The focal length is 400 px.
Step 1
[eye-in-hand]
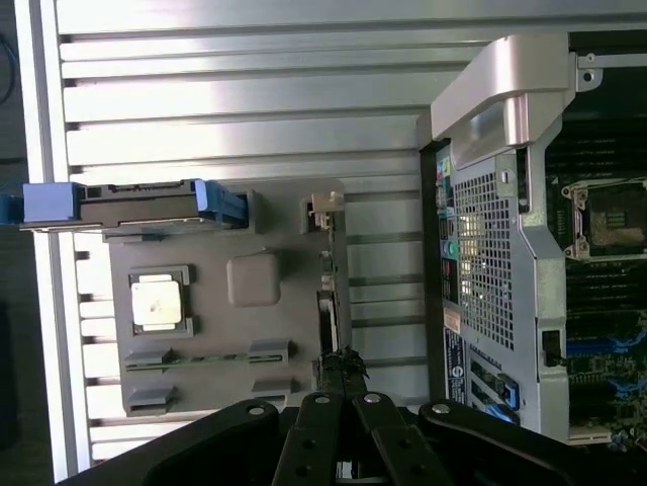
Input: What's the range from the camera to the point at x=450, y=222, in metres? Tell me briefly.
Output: It's roughly 0.333 m from the lens.
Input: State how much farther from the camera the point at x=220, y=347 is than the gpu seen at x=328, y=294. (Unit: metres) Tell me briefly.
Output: Close to 0.068 m.
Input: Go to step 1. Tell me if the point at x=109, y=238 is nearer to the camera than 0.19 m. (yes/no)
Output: no
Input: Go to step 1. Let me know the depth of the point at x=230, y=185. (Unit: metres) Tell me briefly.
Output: Somewhere near 0.368 m.
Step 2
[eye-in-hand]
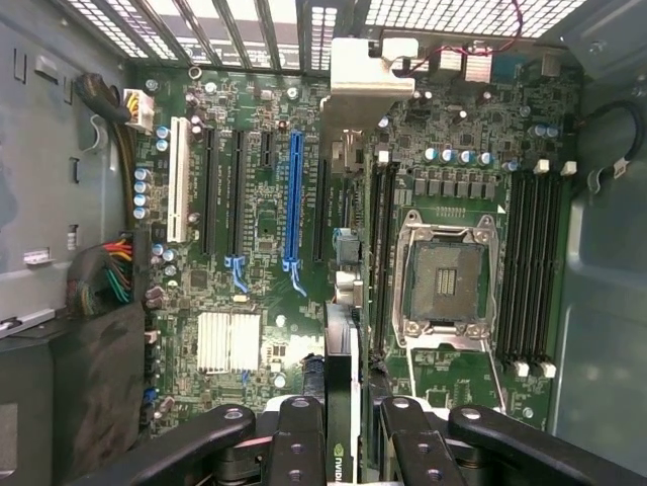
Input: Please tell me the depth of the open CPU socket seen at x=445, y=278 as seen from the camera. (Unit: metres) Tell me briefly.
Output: 0.297 m from the camera.
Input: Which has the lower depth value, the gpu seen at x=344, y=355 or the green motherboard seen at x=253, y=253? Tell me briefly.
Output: Closer: the gpu
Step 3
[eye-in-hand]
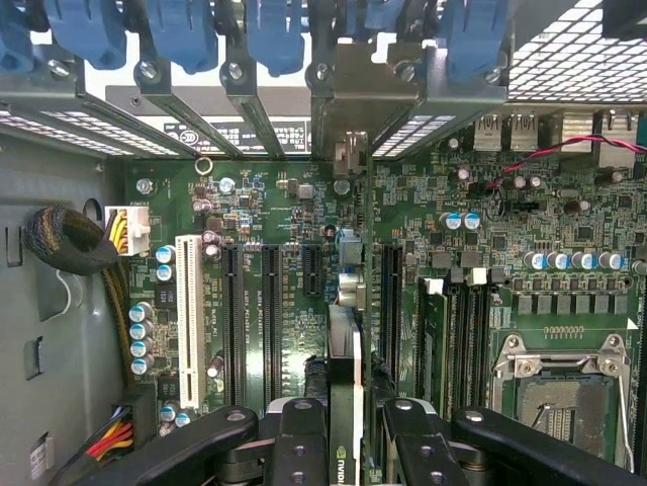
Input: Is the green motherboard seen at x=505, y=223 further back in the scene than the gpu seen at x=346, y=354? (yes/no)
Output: yes
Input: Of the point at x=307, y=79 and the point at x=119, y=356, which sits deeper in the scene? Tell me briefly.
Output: The point at x=119, y=356 is deeper.
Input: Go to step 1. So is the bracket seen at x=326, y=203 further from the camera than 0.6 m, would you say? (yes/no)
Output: no
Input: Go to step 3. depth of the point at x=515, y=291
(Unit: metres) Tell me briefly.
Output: 0.211 m or so.
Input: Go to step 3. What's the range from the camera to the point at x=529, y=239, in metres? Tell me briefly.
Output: That's 0.209 m.
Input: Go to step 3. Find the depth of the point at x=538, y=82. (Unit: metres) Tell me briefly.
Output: About 0.144 m from the camera.
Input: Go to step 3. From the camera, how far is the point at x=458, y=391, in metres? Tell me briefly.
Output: I'd say 0.213 m.
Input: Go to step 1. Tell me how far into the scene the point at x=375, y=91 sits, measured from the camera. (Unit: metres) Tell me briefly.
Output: About 0.373 m from the camera.
